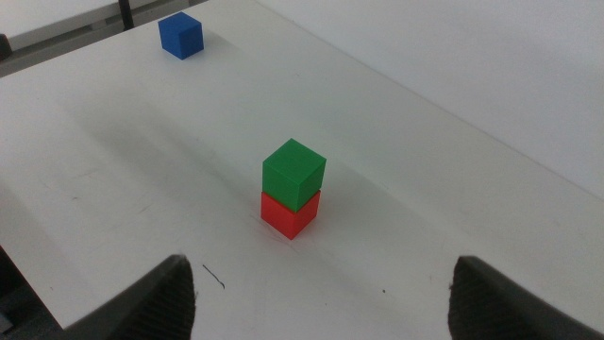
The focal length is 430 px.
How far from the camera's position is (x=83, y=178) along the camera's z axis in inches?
21.25

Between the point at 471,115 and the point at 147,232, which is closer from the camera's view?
the point at 147,232

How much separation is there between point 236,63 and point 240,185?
278 millimetres

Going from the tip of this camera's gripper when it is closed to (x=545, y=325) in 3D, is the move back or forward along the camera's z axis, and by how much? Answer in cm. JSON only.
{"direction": "back", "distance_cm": 3.8}

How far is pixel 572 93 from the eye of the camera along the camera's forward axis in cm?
56.3

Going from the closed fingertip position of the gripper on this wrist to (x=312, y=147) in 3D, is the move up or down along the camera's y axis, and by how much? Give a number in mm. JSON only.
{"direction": "up", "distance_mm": 67}

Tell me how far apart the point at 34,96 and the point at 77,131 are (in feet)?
0.360

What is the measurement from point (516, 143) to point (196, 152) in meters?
0.479

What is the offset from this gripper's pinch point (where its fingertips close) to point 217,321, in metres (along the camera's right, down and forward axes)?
(-0.087, 0.119, 0.314)

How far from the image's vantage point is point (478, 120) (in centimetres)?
67.9

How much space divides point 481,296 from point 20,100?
703 mm

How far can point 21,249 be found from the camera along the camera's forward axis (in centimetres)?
46.6

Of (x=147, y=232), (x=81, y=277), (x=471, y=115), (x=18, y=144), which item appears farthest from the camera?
(x=471, y=115)

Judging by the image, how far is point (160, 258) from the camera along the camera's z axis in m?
0.475

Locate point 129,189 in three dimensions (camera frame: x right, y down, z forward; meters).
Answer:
(-0.208, 0.022, 0.536)

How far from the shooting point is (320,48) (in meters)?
0.802

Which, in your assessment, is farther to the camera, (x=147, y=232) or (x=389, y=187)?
(x=389, y=187)

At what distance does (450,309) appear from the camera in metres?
0.120

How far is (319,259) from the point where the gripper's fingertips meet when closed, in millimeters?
382

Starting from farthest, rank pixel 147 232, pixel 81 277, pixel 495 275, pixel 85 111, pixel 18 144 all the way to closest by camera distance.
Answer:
pixel 85 111
pixel 18 144
pixel 147 232
pixel 81 277
pixel 495 275

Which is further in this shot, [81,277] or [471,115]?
[471,115]

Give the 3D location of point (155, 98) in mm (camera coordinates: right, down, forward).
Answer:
(-216, -113, 658)

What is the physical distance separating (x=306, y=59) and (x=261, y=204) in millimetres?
366

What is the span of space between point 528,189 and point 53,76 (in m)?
0.734

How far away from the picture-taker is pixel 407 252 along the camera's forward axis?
20.16 inches

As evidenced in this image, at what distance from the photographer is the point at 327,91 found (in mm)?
714

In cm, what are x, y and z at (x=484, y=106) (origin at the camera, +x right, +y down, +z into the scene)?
(29.1, -10.1, 66.0)
